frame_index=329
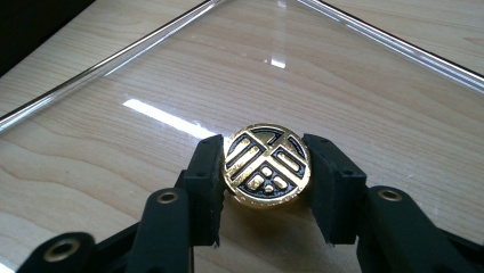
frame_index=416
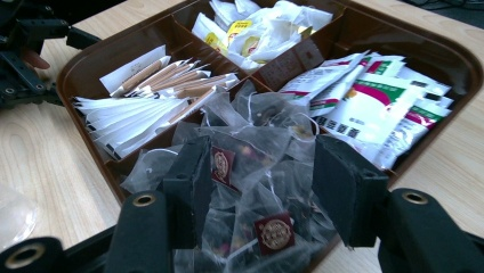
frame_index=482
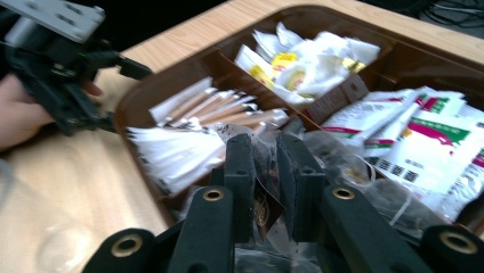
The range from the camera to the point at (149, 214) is 22 cm.
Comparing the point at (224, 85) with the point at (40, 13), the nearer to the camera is the point at (40, 13).
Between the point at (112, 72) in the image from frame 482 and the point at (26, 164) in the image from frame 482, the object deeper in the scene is the point at (112, 72) in the image from frame 482.
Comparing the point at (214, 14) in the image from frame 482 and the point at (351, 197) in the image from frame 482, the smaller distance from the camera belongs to the point at (351, 197) in the image from frame 482.
